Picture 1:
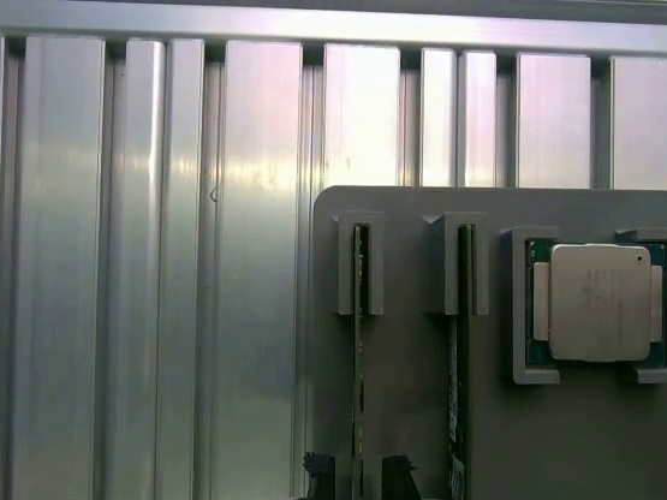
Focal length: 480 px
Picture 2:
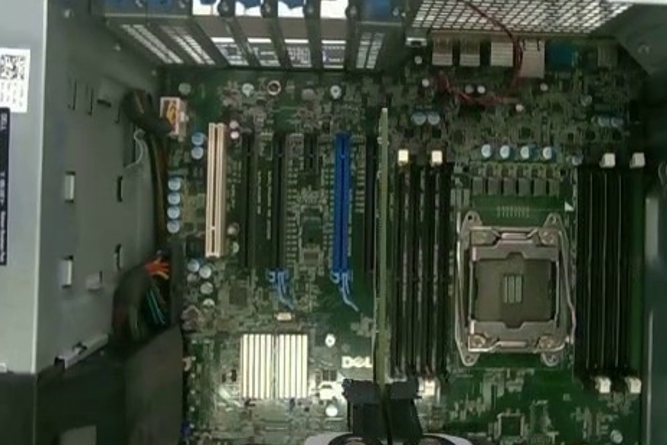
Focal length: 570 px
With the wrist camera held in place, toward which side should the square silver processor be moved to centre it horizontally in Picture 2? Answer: Left
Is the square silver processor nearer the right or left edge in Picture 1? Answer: Right
